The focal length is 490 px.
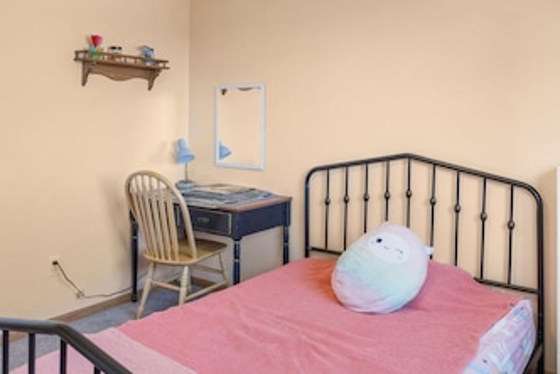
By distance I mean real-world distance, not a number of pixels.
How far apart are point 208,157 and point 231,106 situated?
1.47 feet

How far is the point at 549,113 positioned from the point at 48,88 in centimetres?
281

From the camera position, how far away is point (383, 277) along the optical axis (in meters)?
2.16

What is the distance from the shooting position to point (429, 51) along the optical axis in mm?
2535

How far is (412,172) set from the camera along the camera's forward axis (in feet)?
8.79

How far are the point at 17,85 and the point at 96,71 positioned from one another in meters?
0.48

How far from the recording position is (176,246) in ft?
9.85

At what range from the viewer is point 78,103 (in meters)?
3.21

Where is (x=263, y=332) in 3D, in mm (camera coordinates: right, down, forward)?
(-51, 561, 2031)

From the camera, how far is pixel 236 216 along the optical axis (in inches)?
113

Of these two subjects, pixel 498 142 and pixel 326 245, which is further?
pixel 326 245

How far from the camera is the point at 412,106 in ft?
8.64

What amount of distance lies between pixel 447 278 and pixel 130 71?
8.06ft

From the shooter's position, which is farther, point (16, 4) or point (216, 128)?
point (216, 128)

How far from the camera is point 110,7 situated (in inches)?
129

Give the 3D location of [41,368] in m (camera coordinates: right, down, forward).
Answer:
(-0.75, 0.56, 1.74)

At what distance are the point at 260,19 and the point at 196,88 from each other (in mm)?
801

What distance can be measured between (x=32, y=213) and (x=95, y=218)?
1.31ft

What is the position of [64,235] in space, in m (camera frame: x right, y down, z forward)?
(-1.31, 0.27, 3.26)

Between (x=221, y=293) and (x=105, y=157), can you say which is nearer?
(x=221, y=293)

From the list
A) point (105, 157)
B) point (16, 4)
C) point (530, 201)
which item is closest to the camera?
point (530, 201)

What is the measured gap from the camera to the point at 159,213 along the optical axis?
117 inches

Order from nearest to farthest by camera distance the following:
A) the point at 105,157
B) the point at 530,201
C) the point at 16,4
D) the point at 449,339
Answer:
1. the point at 449,339
2. the point at 530,201
3. the point at 16,4
4. the point at 105,157
